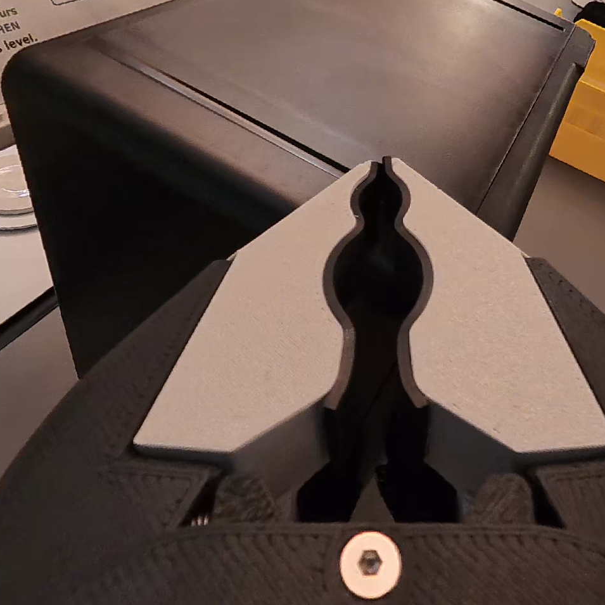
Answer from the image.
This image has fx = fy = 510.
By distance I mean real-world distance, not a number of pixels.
The vector from the point at x=260, y=68 to the point at x=387, y=126 has a length of 2 inches.
Judging by eye, the point at x=358, y=333 is 6 inches from the camera.
Ranking the point at x=220, y=132 and the point at x=260, y=68 by depth, the farther comes out as the point at x=260, y=68.
